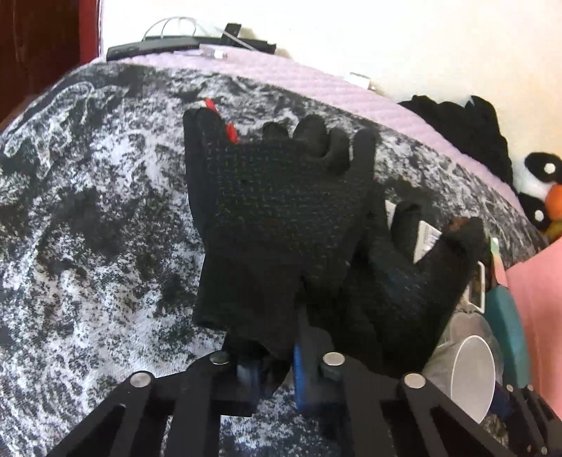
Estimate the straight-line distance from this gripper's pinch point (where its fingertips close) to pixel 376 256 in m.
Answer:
0.061

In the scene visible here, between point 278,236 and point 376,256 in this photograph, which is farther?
point 376,256

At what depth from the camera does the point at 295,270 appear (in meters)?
0.104

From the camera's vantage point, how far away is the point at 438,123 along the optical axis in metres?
0.433

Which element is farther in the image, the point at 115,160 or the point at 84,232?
the point at 115,160

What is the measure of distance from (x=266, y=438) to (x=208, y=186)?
143 millimetres

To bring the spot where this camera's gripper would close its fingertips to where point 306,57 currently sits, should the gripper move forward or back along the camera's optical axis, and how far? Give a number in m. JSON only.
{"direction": "forward", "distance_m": 0.305}

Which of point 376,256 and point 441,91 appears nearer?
point 376,256

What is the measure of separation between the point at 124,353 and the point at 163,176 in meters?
0.134

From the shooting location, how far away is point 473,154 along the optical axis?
428 millimetres

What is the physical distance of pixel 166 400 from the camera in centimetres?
5.6

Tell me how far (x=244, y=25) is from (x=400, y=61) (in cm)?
35.7

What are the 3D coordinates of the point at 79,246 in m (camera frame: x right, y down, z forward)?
(-0.136, 0.009, 0.127)

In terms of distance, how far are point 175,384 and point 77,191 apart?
0.564ft

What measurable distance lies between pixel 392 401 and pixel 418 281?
8.0 cm

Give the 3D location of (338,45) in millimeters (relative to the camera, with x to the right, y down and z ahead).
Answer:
(132, -408, 401)

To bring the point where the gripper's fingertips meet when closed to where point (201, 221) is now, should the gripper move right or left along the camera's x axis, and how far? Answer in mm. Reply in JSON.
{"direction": "left", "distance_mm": 35}

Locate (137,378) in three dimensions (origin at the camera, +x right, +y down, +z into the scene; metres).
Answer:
(-0.045, 0.047, 0.058)

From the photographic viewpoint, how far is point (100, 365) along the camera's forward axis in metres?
0.098

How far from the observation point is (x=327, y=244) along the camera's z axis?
11.2 centimetres

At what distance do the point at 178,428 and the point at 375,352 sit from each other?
0.345 ft

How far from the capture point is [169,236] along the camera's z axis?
154 millimetres

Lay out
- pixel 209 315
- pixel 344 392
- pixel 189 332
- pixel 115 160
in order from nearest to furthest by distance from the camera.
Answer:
pixel 344 392 < pixel 209 315 < pixel 189 332 < pixel 115 160

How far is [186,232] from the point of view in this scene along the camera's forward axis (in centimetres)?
15.9

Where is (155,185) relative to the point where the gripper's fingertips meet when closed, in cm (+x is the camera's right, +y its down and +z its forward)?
(-9.5, -7.2, 3.9)

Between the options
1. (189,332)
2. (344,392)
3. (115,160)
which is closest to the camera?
(344,392)

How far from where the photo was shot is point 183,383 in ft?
0.214
